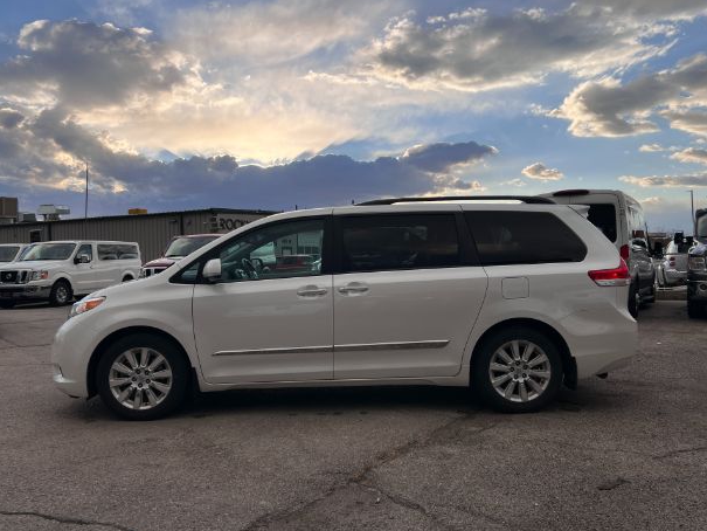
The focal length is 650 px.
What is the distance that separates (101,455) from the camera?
14.8 ft

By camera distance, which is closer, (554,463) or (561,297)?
(554,463)

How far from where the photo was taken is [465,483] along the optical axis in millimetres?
3858

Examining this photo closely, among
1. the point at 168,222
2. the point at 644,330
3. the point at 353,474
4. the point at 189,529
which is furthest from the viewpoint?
the point at 168,222

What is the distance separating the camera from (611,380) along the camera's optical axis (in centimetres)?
663

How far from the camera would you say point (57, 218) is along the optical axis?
40928mm

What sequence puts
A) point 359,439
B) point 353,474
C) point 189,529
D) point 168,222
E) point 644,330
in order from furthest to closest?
point 168,222, point 644,330, point 359,439, point 353,474, point 189,529

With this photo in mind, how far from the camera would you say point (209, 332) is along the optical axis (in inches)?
208

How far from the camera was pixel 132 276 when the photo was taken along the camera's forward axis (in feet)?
65.0

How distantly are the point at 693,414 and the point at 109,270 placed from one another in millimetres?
17027

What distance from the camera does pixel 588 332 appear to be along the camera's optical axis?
5362 millimetres

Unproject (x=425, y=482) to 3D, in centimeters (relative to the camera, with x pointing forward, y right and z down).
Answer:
(388, 43, 128)

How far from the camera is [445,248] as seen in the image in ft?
17.9

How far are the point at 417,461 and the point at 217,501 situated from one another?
4.28 ft

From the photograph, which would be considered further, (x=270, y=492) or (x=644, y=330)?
(x=644, y=330)

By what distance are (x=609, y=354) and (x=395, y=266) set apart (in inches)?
75.2

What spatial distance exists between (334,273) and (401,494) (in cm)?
211

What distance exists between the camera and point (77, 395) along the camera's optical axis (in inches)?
214

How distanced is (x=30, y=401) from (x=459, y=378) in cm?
405

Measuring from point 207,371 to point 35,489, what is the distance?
165 cm

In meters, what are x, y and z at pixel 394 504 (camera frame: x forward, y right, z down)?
(3.57, 0.22, 1.30)

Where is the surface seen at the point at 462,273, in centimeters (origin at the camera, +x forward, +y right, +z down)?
(536, 89, 6)

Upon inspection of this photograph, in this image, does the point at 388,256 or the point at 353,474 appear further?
the point at 388,256
